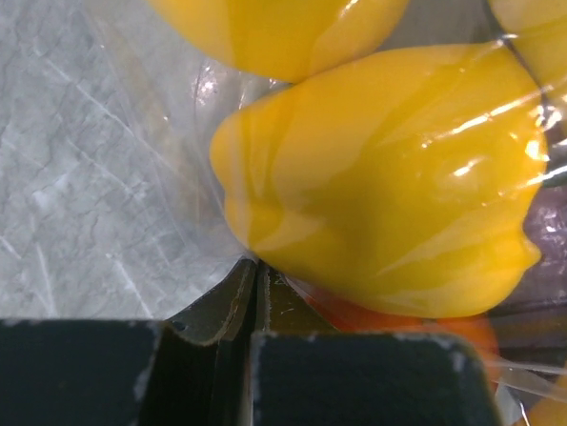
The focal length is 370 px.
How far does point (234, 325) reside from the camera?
7.6 cm

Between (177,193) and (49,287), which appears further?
(49,287)

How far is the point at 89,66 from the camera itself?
0.142 m

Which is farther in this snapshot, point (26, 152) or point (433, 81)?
point (26, 152)

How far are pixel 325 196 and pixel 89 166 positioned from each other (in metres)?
0.110

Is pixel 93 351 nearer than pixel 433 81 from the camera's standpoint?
Yes

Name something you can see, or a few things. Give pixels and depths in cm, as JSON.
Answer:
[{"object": "yellow pepper", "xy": [382, 174], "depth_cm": 10.0}]

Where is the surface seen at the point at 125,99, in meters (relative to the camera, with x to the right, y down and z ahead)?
(-0.063, -0.045, 0.147)

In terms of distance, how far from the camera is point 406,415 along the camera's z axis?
2.9 centimetres

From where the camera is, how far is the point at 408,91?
96 millimetres

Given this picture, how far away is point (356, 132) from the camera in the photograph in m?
0.099

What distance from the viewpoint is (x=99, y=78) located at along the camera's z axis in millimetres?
143

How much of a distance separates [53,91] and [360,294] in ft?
0.462

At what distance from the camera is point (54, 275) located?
0.188 m

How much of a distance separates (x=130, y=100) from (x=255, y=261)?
8.2 cm

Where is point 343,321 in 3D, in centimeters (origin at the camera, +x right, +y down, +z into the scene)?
(2.0, 3.6, 12.4)

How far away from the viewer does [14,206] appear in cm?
17.1

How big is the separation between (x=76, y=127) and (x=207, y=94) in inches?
2.29
